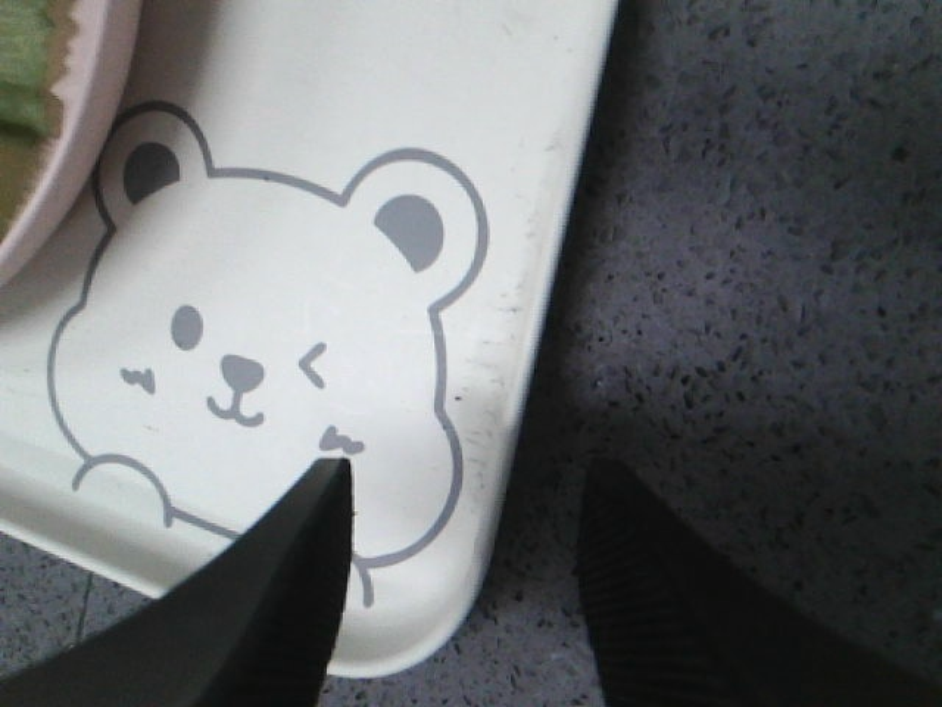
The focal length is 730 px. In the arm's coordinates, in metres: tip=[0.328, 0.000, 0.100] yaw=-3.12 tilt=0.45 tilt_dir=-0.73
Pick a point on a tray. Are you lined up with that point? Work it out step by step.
Tray: pixel (296, 271)
Spot straight below the gripper: (513, 470)
Gap right in the image ≈ -0.054 m
Gap up in the image ≈ 0.039 m
Image right, in the arm's axes = (cos(yaw), sin(yaw)) = (cos(-3.12), sin(-3.12)) = (-1.000, -0.022)
Image up, in the arm's axes = (-sin(yaw), cos(yaw)) = (0.022, -1.000)
Move = gap right × image right + gap up × image up = -0.054 × (-1.000, -0.022) + 0.039 × (0.022, -1.000) = (0.055, -0.038) m
Target = tip + move = (0.328, 0.000) + (0.055, -0.038) = (0.383, -0.038) m
Distance to move = √(0.055² + (-0.038)²) = 0.067 m
Lined up (within 0.02 m)? 0.067 ≥ 0.02, so no
